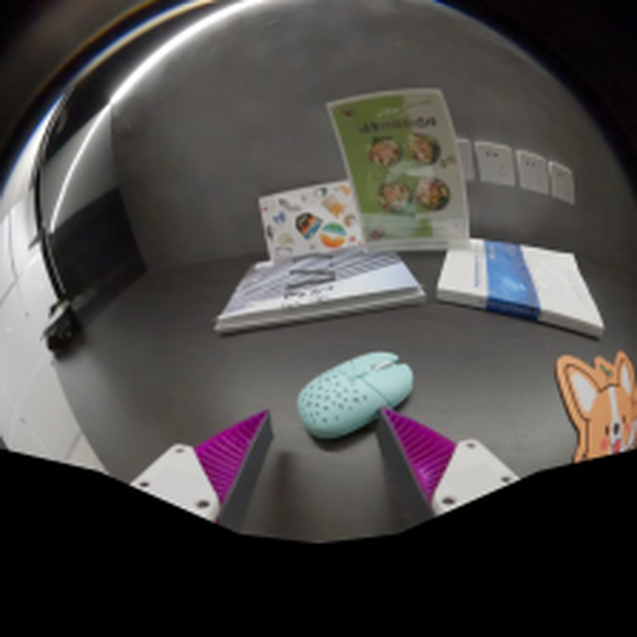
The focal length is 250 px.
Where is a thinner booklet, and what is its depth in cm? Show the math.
Position in the image: (342, 282)
Edges: (230, 300), (407, 272)
Size in pixels = √((407 − 230)² + (300 − 272)²) = 179 px
Real size ≈ 29.5 cm
Distance = focal length × real size ÷ size in pixels = 250 × 29.5 ÷ 179 = 41.2 cm
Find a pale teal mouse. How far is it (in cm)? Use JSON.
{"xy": [348, 396], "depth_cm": 18.4}
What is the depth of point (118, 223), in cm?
71.4
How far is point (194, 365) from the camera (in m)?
0.308
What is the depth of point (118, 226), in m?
0.717
